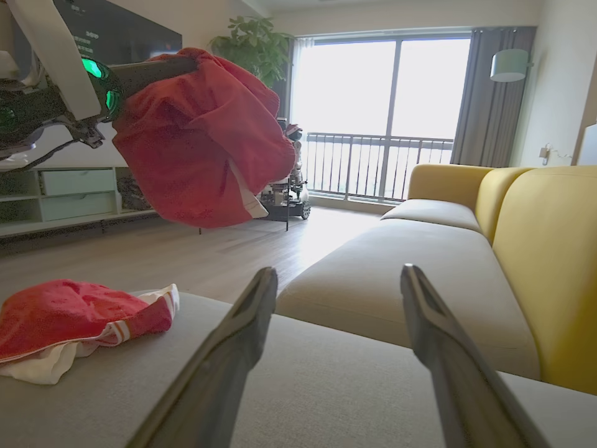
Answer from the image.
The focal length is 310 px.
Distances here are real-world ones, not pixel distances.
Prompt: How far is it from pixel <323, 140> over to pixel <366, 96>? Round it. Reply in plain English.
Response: My estimate is 0.7 m.

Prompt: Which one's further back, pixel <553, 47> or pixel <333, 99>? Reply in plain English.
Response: Pixel <333, 99> sits farther back.

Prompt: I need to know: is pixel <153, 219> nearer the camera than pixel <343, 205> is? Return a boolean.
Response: true

